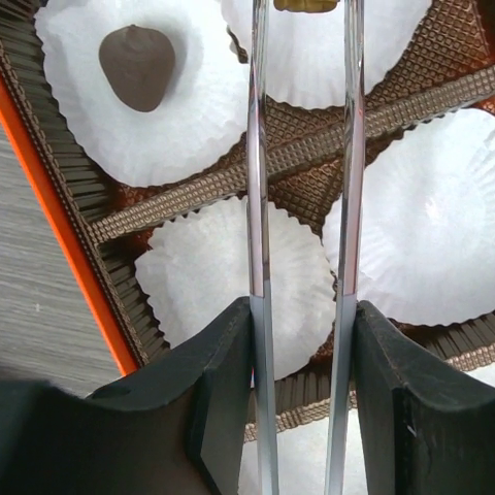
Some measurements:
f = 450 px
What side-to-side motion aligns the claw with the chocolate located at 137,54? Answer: left: 6.8 cm
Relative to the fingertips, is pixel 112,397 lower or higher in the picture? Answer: lower
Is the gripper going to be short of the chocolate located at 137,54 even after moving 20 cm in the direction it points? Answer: no
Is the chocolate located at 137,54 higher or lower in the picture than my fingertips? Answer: higher
